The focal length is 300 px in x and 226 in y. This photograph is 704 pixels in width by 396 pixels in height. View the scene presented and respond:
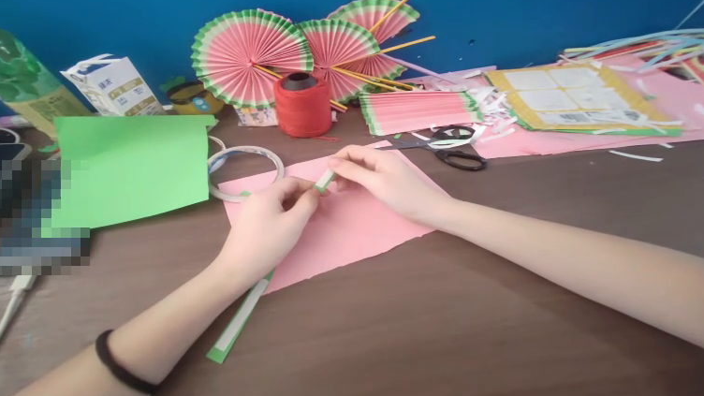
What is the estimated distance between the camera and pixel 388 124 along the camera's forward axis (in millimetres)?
382

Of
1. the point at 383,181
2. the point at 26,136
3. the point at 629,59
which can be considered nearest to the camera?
the point at 383,181

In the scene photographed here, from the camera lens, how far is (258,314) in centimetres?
24.8

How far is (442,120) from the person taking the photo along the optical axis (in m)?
0.385

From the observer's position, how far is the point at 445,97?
1.297ft

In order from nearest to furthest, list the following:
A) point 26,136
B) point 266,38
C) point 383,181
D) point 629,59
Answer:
1. point 383,181
2. point 266,38
3. point 26,136
4. point 629,59

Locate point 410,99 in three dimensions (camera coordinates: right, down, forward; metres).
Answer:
(0.081, -0.179, 0.391)

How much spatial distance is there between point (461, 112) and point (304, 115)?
209 mm

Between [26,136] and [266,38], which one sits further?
[26,136]

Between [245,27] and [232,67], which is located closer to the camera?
[245,27]

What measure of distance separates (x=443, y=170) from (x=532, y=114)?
0.605ft

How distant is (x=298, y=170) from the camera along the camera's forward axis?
32.9cm

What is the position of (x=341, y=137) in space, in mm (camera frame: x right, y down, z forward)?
(-13, -102, 369)

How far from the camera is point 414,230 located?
11.52 inches

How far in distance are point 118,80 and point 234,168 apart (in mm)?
178

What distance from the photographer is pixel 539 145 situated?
0.370m

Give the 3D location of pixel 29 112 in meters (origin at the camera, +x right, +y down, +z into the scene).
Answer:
(-0.367, -0.125, 0.283)

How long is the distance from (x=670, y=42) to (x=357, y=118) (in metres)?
0.518

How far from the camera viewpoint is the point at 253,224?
23.0 centimetres

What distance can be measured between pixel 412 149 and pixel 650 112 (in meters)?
0.322

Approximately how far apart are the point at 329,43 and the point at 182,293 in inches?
13.79

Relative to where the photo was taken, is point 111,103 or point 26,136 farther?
point 26,136

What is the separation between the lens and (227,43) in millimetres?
291
